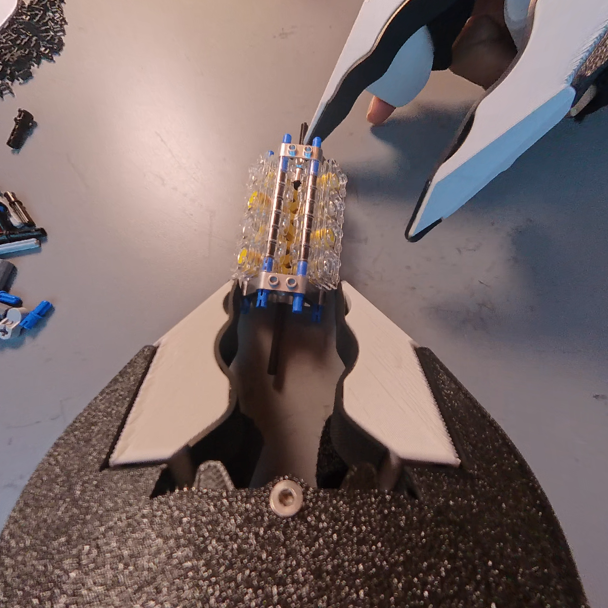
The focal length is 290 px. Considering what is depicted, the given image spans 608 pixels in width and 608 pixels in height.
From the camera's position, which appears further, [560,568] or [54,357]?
[54,357]

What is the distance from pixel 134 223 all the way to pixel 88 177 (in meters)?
0.043

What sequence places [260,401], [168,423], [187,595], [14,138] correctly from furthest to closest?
[14,138], [260,401], [168,423], [187,595]

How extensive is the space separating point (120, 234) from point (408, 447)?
6.82 inches

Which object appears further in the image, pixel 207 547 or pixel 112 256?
pixel 112 256

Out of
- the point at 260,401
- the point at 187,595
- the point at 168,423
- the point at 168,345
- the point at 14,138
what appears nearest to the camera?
the point at 187,595

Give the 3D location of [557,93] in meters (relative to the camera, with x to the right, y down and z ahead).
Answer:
(0.082, -0.068, 0.101)

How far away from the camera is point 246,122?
0.616 ft

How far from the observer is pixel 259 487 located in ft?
0.410

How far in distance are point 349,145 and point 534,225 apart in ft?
0.389

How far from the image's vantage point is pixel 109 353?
0.139 metres

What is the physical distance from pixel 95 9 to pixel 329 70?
0.582ft

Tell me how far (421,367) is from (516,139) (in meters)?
0.091

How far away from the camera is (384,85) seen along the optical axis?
0.163m

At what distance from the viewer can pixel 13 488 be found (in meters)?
0.118

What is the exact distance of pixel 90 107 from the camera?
0.606 ft

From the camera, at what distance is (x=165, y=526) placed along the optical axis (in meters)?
0.046

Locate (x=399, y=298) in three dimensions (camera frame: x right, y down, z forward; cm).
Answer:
(5.1, -0.2, 15.7)

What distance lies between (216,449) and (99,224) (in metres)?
0.155

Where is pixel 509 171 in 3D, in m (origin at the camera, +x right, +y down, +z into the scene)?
(0.125, -0.080, 0.186)

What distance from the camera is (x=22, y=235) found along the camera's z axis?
0.494 feet

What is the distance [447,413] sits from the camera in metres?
0.073

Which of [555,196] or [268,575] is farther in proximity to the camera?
[555,196]
